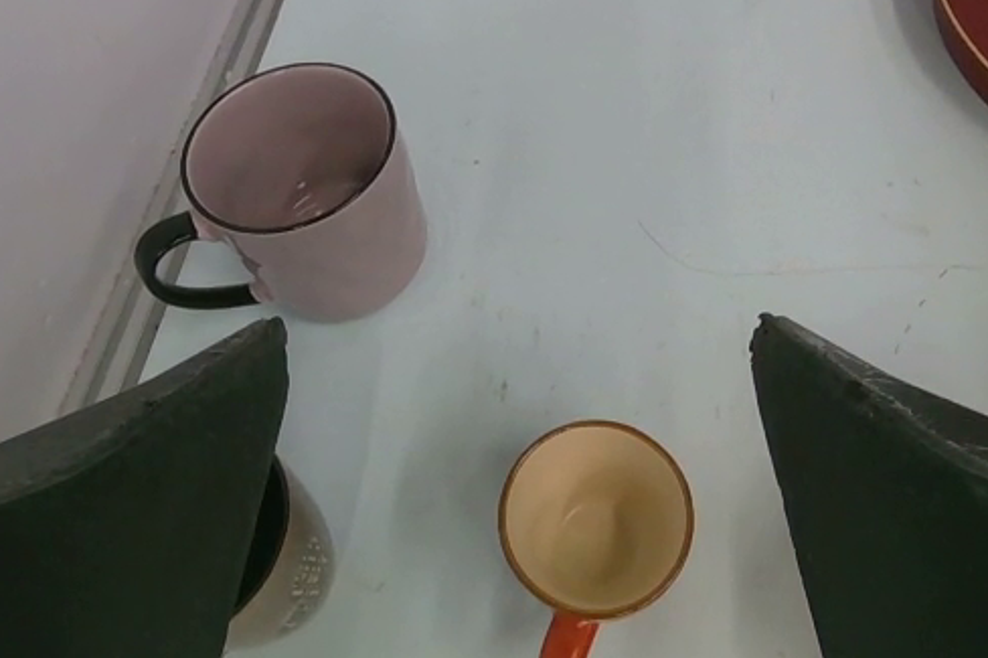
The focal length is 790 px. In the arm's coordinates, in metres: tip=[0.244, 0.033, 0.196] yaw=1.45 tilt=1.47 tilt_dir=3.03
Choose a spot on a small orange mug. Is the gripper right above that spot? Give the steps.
Small orange mug: pixel (598, 525)
Going straight down, the gripper lands at: (578, 556)
Gap right in the picture ≈ 0.008 m
Gap up in the picture ≈ 0.012 m
Picture right, in the arm's axes = (cos(yaw), sin(yaw)) = (cos(1.45), sin(1.45)) = (0.121, 0.993)
Picture up, in the arm's axes = (-sin(yaw), cos(yaw)) = (-0.993, 0.121)
Move = gap right × picture right + gap up × picture up = 0.008 × (0.121, 0.993) + 0.012 × (-0.993, 0.121) = (-0.011, 0.009) m
Goal = tip + move = (0.244, 0.033) + (-0.011, 0.009) = (0.233, 0.042) m
Distance to move = √((-0.011)² + 0.009²) = 0.014 m
Lined up (within 0.02 m)? 0.014 < 0.02, so yes
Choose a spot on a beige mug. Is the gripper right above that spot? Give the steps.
Beige mug: pixel (290, 567)
Going straight down, the gripper lands at: (578, 556)
Gap right in the picture ≈ -0.086 m
Gap up in the picture ≈ -0.014 m
Picture right, in the arm's axes = (cos(yaw), sin(yaw)) = (cos(1.45), sin(1.45)) = (0.121, 0.993)
Picture up, in the arm's axes = (-sin(yaw), cos(yaw)) = (-0.993, 0.121)
Move = gap right × picture right + gap up × picture up = -0.086 × (0.121, 0.993) + (-0.014) × (-0.993, 0.121) = (0.003, -0.087) m
Goal = tip + move = (0.244, 0.033) + (0.003, -0.087) = (0.247, -0.054) m
Distance to move = √(0.003² + (-0.087)²) = 0.087 m
Lined up (within 0.02 m)? 0.087 ≥ 0.02, so no
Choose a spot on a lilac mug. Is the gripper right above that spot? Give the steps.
Lilac mug: pixel (302, 189)
Going straight down, the gripper lands at: (578, 556)
Gap right in the picture ≈ -0.128 m
Gap up in the picture ≈ 0.173 m
Picture right, in the arm's axes = (cos(yaw), sin(yaw)) = (cos(1.45), sin(1.45)) = (0.121, 0.993)
Picture up, in the arm's axes = (-sin(yaw), cos(yaw)) = (-0.993, 0.121)
Move = gap right × picture right + gap up × picture up = -0.128 × (0.121, 0.993) + 0.173 × (-0.993, 0.121) = (-0.187, -0.106) m
Goal = tip + move = (0.244, 0.033) + (-0.187, -0.106) = (0.057, -0.073) m
Distance to move = √((-0.187)² + (-0.106)²) = 0.215 m
Lined up (within 0.02 m)? 0.215 ≥ 0.02, so no
